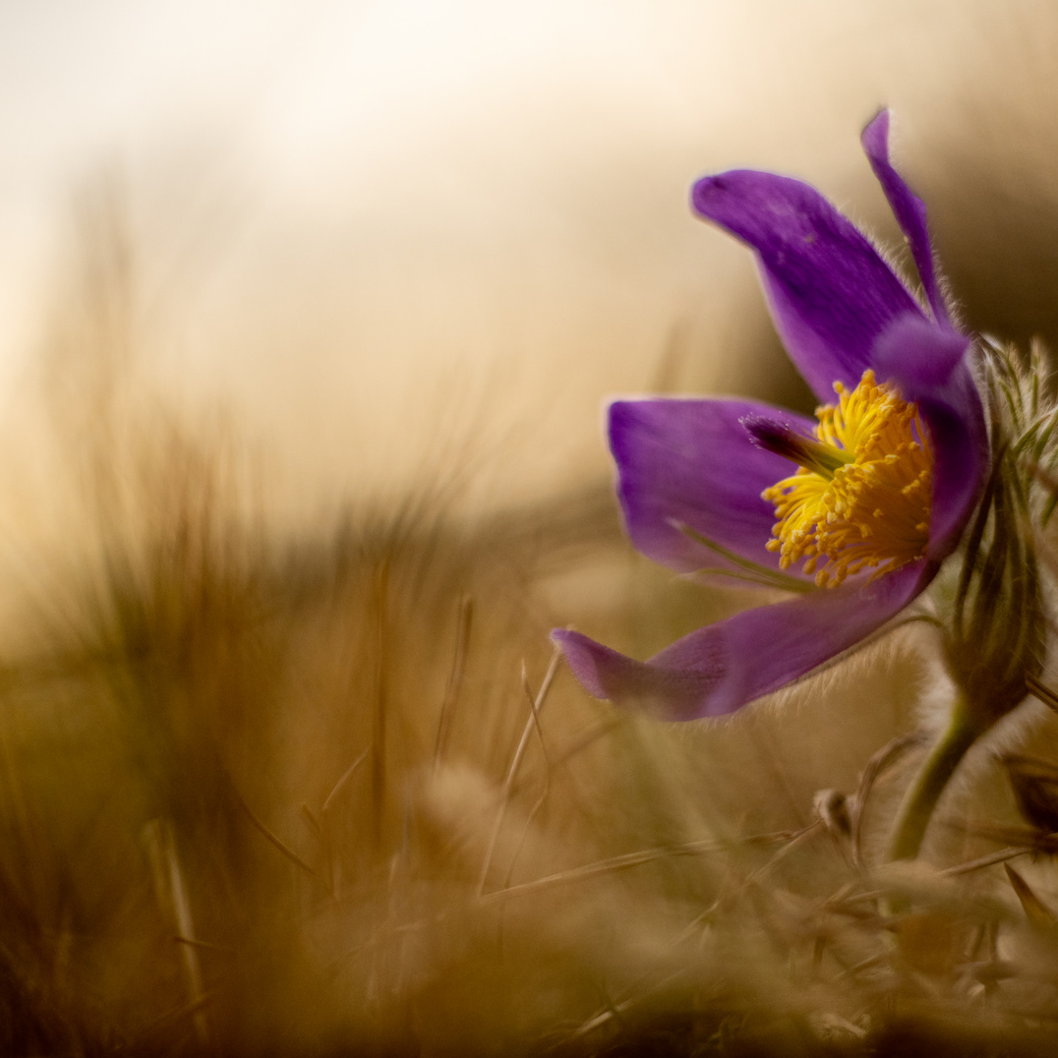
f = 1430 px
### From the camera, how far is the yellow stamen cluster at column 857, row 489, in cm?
Approximately 14.5 centimetres

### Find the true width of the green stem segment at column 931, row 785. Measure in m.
Approximately 0.003 metres

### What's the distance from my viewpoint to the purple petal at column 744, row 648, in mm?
Approximately 139 millimetres

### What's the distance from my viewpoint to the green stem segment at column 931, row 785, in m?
Approximately 0.131 metres

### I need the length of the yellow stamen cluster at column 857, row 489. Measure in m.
Approximately 0.021 metres

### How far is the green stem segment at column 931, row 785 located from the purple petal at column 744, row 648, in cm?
Approximately 2.2 centimetres

